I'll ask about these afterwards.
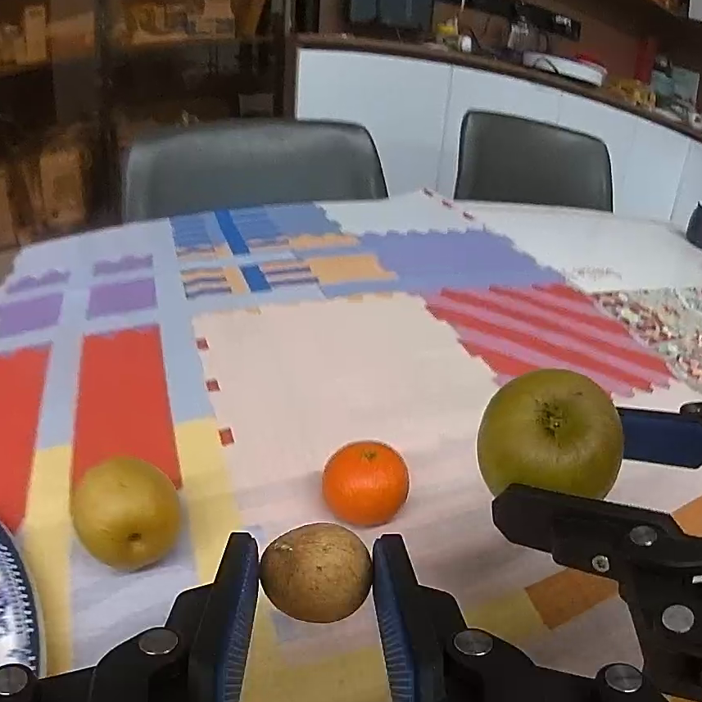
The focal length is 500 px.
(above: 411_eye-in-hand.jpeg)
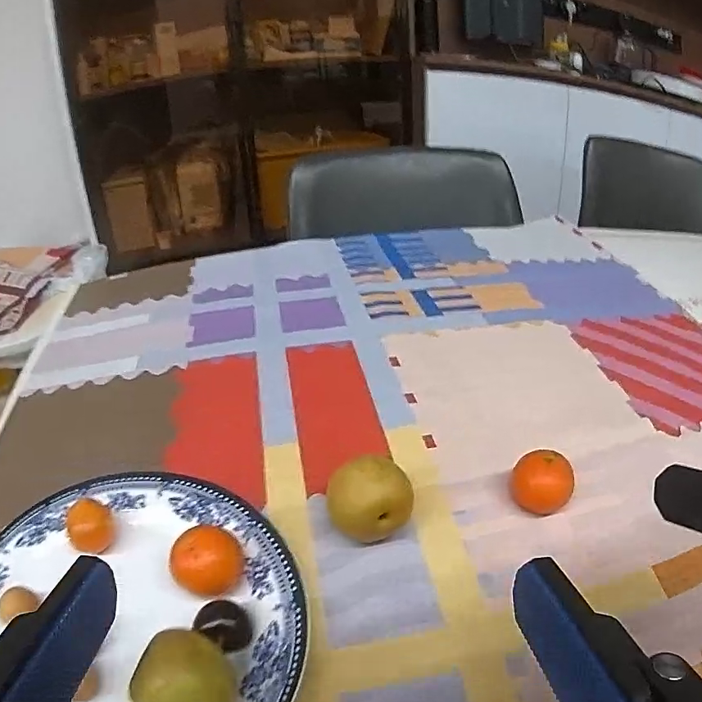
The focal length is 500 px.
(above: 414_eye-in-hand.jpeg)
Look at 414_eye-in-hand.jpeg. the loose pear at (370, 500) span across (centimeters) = 5
